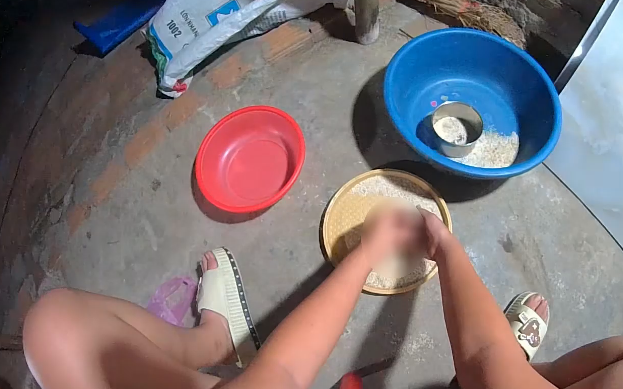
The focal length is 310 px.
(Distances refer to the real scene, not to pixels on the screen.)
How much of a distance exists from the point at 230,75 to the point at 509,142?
763 mm

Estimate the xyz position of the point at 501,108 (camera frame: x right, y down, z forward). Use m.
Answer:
(0.481, -0.227, 0.677)

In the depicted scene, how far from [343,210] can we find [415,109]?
320 millimetres

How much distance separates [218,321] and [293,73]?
68.6cm

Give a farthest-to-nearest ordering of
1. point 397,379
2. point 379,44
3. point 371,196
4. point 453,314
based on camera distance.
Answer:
point 379,44 > point 371,196 > point 397,379 > point 453,314

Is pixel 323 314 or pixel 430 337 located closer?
pixel 323 314

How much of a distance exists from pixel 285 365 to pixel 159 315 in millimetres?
488

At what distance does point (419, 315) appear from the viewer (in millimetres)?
573

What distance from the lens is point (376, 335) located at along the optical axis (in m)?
0.585

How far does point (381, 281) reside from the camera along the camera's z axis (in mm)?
606

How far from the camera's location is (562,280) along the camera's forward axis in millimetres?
510

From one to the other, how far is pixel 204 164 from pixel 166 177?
0.516ft

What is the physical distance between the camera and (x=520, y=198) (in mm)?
605

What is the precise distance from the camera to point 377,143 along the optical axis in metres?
0.737

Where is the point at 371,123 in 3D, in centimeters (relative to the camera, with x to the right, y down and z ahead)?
(14.7, -17.9, 76.1)

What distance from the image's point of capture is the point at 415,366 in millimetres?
542

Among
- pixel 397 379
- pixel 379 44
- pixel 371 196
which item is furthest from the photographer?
pixel 379 44

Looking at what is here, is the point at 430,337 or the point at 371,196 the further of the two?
the point at 371,196

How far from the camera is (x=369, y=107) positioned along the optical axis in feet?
2.547

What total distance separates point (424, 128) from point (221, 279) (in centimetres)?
56.9

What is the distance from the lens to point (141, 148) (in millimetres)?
808

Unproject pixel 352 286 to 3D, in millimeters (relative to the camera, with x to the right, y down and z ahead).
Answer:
(55, 129, 426)

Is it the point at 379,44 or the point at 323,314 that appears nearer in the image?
the point at 323,314
